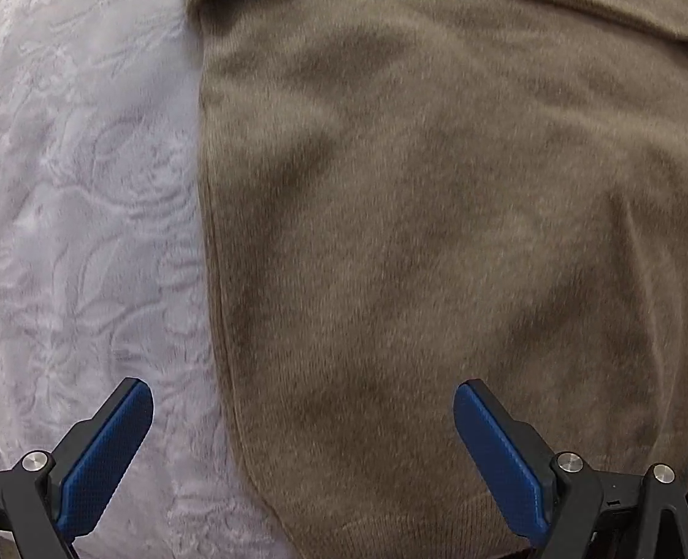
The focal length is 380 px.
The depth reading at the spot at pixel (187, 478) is 158 mm.
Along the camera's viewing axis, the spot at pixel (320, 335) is 144 mm out.
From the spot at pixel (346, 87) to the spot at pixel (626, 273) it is 156 mm.
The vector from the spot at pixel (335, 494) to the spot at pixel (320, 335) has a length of 69 mm.
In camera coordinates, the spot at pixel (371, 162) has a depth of 149 mm.
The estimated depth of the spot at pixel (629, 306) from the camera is 146 mm.
